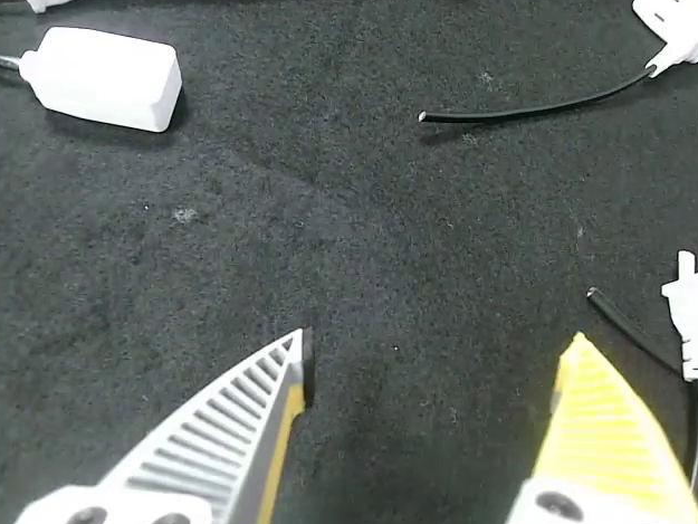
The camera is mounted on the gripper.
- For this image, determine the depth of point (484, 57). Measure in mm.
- Approximately 244 millimeters
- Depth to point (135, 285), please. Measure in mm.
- Approximately 170 millimeters
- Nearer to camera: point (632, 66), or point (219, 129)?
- Point (219, 129)
